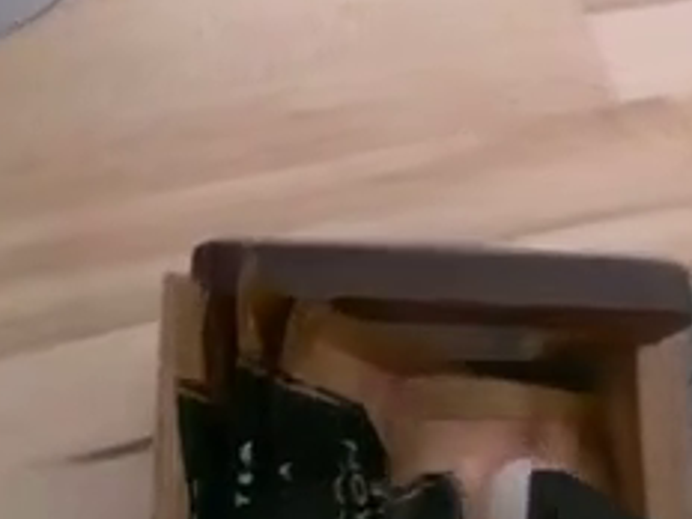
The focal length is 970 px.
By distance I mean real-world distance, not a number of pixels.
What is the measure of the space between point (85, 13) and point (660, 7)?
12.9cm

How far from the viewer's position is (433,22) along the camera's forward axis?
217 millimetres

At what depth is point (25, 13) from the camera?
7.76 inches

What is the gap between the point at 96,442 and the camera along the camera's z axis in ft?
0.576

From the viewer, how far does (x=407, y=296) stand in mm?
128

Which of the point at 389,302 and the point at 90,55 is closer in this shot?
the point at 389,302

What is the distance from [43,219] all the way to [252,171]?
4.2 cm

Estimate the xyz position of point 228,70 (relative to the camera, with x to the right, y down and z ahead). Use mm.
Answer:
(-24, -39, 205)

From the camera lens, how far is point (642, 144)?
0.712 feet

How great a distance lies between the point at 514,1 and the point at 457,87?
0.027m

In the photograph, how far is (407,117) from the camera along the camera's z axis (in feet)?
0.685

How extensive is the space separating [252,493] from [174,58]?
11.5cm

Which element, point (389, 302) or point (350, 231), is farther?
point (350, 231)

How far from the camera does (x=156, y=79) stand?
202 millimetres

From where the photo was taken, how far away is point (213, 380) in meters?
0.122

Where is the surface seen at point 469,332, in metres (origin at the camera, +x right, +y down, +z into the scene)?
(0.017, 0.010, 0.134)

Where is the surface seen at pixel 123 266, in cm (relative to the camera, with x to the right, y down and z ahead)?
(-4.3, 0.2, 18.7)

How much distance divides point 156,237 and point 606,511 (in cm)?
12.0

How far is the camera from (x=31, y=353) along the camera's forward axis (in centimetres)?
17.9

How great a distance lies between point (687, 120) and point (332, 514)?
0.159 meters
